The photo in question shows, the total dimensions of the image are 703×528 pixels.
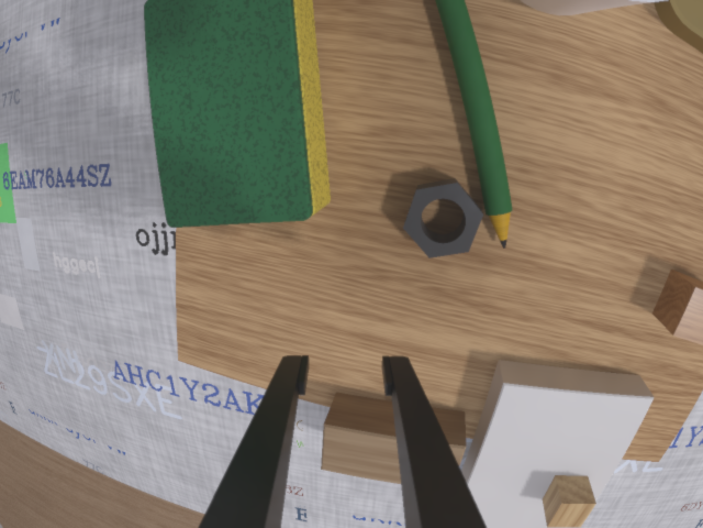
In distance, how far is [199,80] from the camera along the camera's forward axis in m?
0.16

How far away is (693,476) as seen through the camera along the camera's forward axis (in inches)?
8.59

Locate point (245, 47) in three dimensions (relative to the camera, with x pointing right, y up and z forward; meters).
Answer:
(-0.043, 0.090, 0.154)

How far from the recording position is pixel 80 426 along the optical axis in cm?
32.4

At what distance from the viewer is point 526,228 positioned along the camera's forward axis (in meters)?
0.19

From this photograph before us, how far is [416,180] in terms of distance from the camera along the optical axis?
197 millimetres

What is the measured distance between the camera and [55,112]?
0.732 feet

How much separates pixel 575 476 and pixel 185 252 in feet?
0.89

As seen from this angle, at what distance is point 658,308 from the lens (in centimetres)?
18.6

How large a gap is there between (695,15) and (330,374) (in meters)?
0.29

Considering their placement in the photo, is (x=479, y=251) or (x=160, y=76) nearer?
(x=160, y=76)

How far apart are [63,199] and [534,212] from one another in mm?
298

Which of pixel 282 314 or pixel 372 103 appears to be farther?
pixel 282 314

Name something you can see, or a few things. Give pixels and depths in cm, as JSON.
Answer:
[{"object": "cube", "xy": [568, 502], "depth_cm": 18.6}, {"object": "nut", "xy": [448, 240], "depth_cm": 19.0}, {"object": "box", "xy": [548, 436], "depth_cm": 20.0}, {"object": "sponge", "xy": [236, 110], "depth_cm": 16.3}, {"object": "block", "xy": [374, 438], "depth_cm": 21.0}, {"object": "marker", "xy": [478, 113], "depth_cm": 16.9}]

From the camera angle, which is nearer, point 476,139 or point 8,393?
point 476,139

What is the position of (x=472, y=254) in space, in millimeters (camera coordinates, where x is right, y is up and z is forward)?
(61, 5, 203)

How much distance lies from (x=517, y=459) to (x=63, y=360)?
35.9cm

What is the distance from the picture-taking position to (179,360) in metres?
0.26
